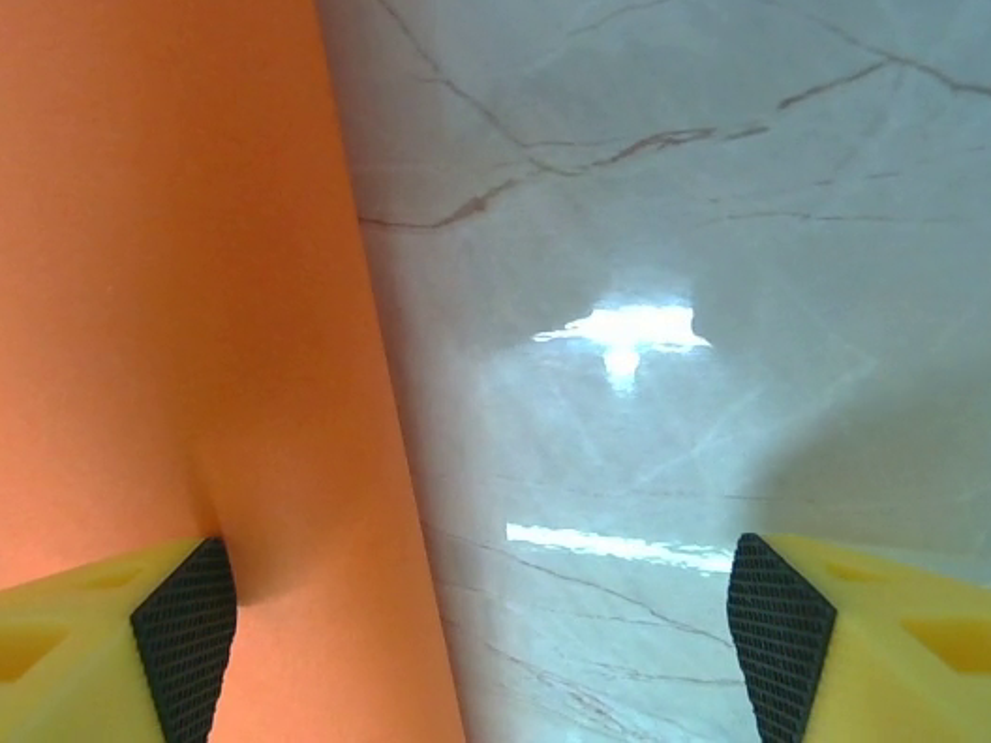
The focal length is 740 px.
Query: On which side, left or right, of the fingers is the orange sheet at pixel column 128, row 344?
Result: Left, I think.
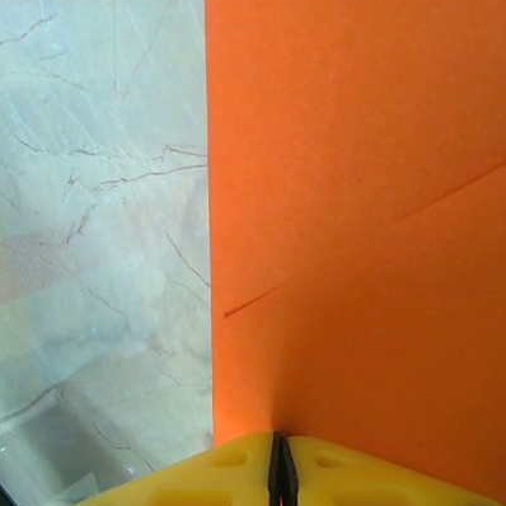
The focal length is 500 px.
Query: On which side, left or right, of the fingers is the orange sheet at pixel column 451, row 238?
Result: Right, I think.
